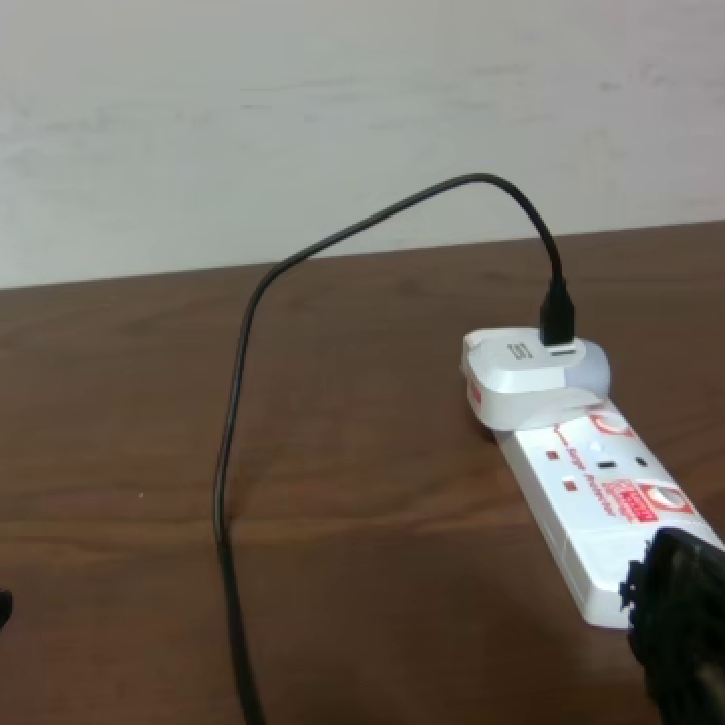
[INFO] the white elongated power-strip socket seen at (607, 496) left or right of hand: Right
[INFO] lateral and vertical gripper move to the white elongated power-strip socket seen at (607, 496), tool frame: Right by 13.8 cm and down by 10.7 cm
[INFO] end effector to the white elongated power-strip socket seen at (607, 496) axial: 17.1 cm
